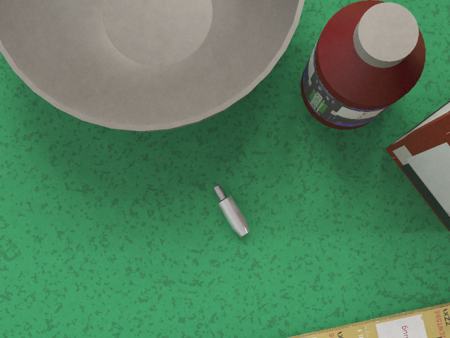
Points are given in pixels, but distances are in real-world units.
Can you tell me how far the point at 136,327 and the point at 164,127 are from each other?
147 millimetres

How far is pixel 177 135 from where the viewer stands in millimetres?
460

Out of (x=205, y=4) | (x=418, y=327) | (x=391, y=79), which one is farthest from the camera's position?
(x=205, y=4)

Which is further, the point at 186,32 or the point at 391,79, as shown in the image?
the point at 186,32

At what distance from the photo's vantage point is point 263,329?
448mm

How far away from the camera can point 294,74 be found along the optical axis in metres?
0.464

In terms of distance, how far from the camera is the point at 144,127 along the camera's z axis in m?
0.378

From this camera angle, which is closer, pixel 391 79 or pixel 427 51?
pixel 391 79

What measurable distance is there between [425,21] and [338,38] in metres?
0.133

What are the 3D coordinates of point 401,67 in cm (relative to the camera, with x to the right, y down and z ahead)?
(9.2, -5.3, 35.5)

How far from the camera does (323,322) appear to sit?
1.470 ft

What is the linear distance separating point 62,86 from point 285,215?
0.166 m

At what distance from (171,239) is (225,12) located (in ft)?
0.515

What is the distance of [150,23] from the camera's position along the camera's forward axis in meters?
0.463

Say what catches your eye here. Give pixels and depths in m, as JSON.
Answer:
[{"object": "plug", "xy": [231, 212], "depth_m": 0.444}]

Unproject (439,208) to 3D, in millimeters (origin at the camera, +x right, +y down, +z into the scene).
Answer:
(138, 26, 437)

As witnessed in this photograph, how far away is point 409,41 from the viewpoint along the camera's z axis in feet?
1.103

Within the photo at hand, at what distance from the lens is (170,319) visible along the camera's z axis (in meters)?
0.448
